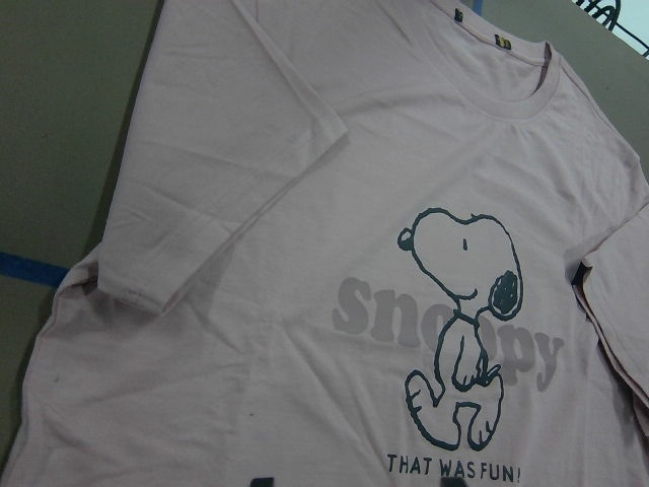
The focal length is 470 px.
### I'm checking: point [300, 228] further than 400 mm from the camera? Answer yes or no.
no

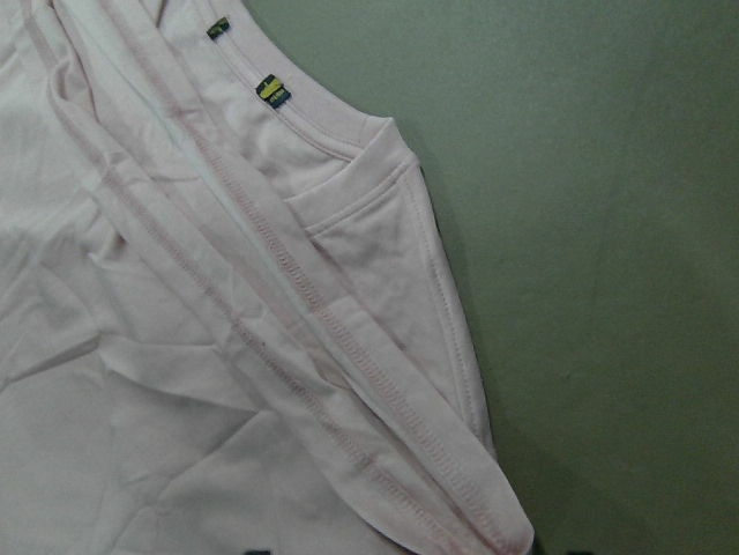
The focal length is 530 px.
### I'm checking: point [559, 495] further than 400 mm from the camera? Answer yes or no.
no

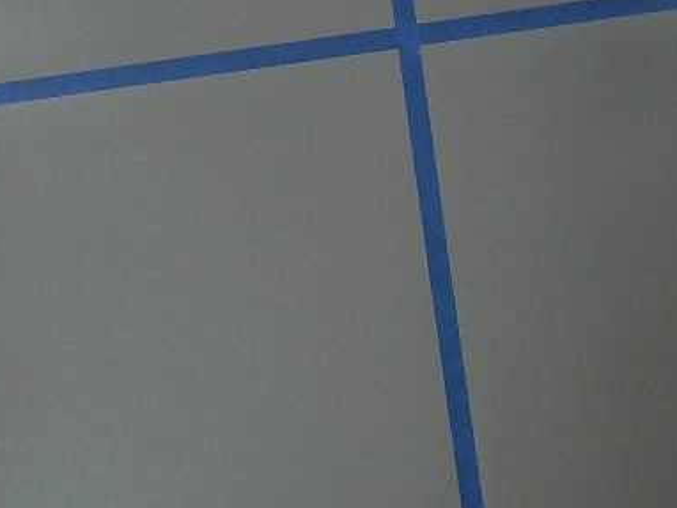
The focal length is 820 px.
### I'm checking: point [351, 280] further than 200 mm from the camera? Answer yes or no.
yes

